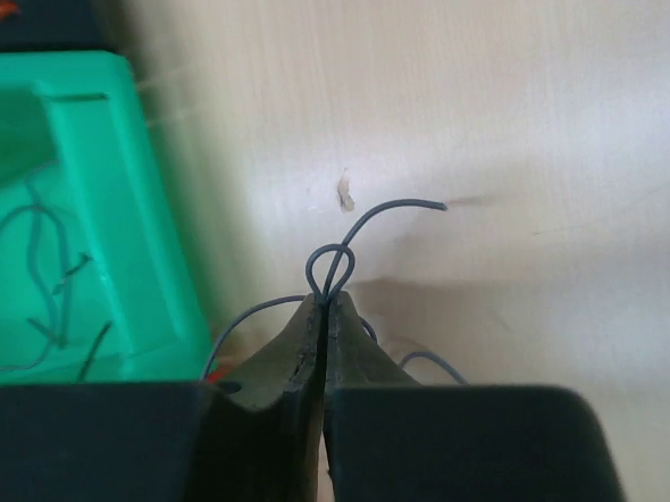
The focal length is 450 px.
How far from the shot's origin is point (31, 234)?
0.21 metres

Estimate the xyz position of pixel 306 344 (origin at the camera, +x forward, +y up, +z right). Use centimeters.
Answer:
(9.8, -2.0, -0.6)

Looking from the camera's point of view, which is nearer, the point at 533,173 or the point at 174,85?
the point at 533,173

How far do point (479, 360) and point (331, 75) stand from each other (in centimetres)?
11.1

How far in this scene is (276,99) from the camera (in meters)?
0.17

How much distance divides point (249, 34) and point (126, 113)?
0.05 meters

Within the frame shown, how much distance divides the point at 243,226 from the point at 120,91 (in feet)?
0.21

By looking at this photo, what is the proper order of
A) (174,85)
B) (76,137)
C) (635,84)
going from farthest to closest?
1. (174,85)
2. (76,137)
3. (635,84)

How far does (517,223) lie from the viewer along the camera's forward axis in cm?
14.2

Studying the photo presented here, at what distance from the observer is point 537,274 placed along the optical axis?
0.467 ft

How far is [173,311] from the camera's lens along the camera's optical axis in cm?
15.1

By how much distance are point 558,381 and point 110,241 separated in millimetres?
154

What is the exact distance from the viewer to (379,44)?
0.15 metres

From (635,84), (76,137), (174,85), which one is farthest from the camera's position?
(174,85)

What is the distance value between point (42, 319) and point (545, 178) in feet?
0.76

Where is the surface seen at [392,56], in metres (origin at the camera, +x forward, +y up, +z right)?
(0.148, 0.065, 0.019)

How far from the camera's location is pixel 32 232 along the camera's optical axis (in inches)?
8.44

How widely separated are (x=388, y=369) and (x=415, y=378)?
8.4cm

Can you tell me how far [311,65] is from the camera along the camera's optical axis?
0.16 metres

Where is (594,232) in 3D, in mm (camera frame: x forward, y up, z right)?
(135, 6, 79)

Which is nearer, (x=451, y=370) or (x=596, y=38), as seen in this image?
(x=596, y=38)

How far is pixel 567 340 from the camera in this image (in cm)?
14.2
